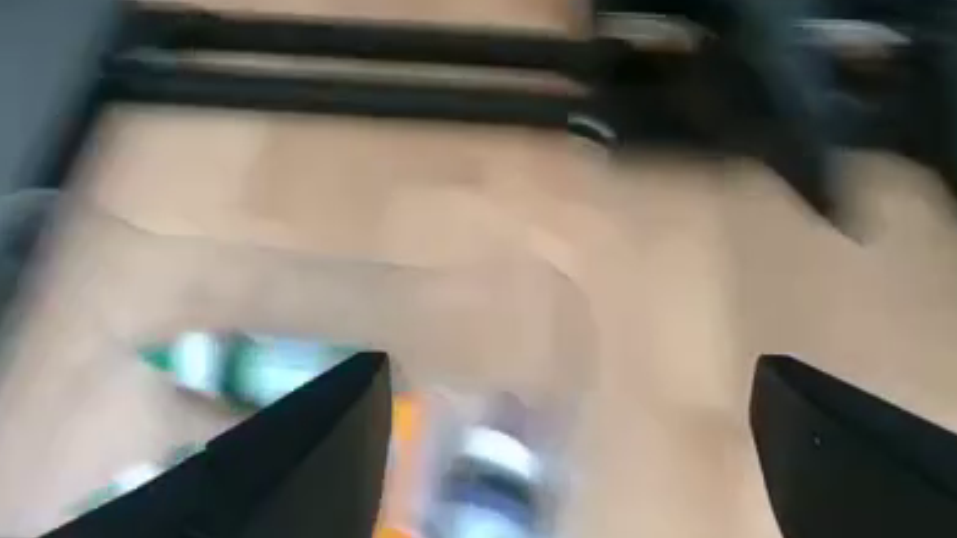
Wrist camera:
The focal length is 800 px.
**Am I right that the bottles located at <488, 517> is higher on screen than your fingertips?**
No.

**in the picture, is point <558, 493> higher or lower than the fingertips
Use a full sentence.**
In the picture, point <558, 493> appears lower than the fingertips.

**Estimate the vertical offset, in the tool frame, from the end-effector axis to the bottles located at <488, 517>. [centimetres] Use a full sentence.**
In the tool frame, the up-or-down offset from the tool line to the bottles located at <488, 517> is 15.9 cm down.

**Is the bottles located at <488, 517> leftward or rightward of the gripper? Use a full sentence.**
The lateral correction needed for the bottles located at <488, 517> is to the left.

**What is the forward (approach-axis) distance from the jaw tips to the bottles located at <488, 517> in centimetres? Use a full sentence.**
The along-axis distance from the fingertips to the bottles located at <488, 517> works out to 17.4 cm.

